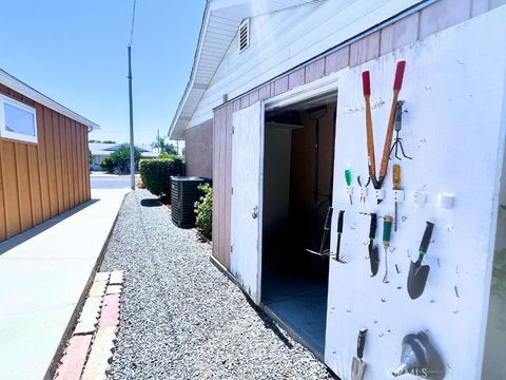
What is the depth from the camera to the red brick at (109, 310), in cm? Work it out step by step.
Edge pixels: (111, 294), (108, 326)
True size across the view ~ 34.0 cm
Apparent size = sqrt((111 - 108)**2 + (326 - 294)**2) = 32 px
Focal length ~ 280 px
Distance from the camera = focal length * true size / apparent size = 280 * 34.0 / 32 = 297.5 cm
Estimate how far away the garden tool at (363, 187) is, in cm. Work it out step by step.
Edge pixels: (368, 177), (363, 202)
True size across the view ~ 16.6 cm
Apparent size = sqrt((368 - 363)**2 + (202 - 177)**2) = 25 px
Distance from the camera = focal length * true size / apparent size = 280 * 16.6 / 25 = 185.9 cm
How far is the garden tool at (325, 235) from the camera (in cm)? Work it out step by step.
Edge pixels: (332, 207), (306, 252)
True size across the view ~ 40.0 cm
Apparent size = sqrt((332 - 306)**2 + (252 - 207)**2) = 52 px
Distance from the camera = focal length * true size / apparent size = 280 * 40.0 / 52 = 215.4 cm
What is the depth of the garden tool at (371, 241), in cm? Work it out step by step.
Edge pixels: (371, 213), (374, 276)
True size across the view ~ 38.6 cm
Apparent size = sqrt((374 - 371)**2 + (276 - 213)**2) = 63 px
Distance from the camera = focal length * true size / apparent size = 280 * 38.6 / 63 = 171.6 cm
